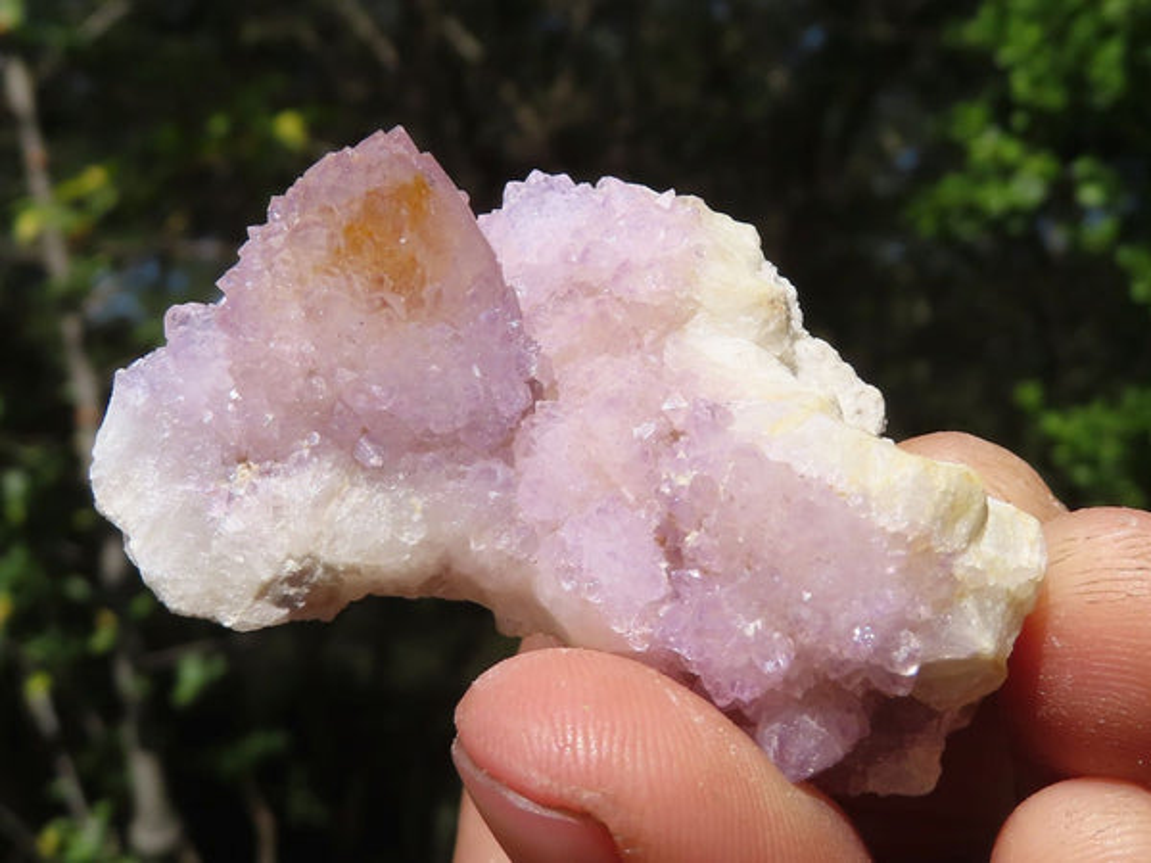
### The mineral specimen @ column 568, row 461 is how far from the spot at column 593, row 453?
Roughly 2 millimetres.

### What's the distance to the mineral specimen from the camera position?
It's 122 millimetres away.

### How far does the camera sit from the spot at column 593, row 453?
I'd say 122 millimetres.

### How far back from the lens is the spot at column 319, row 536?
Close to 120 millimetres.

### What's the depth to the spot at column 833, row 488?
117 millimetres from the camera.

